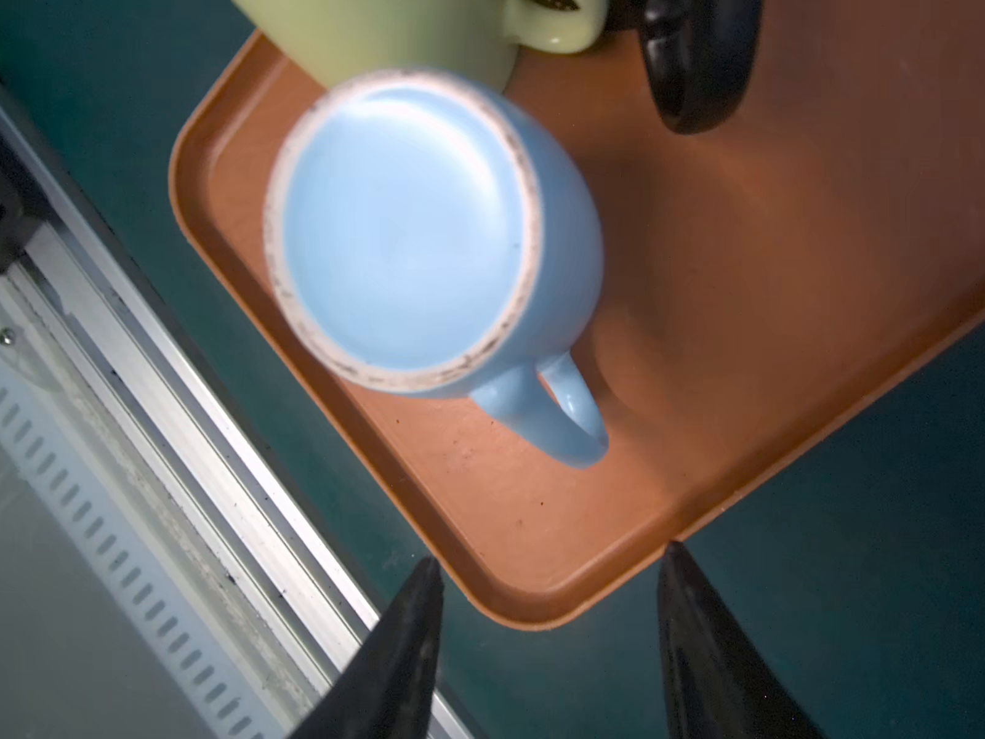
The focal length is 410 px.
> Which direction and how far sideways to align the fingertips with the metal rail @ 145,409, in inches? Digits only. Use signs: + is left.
+8.2
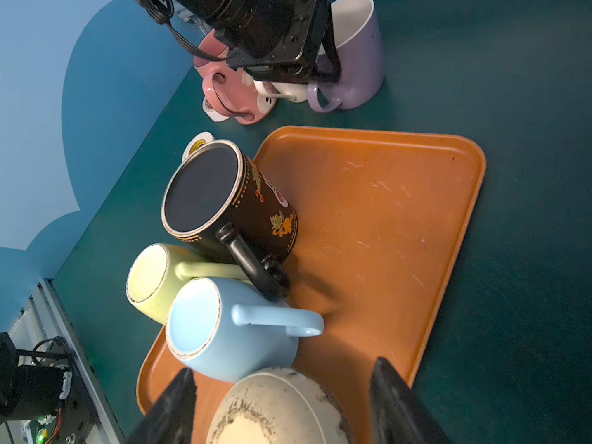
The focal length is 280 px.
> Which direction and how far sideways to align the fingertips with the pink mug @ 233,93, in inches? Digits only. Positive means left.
+2.1
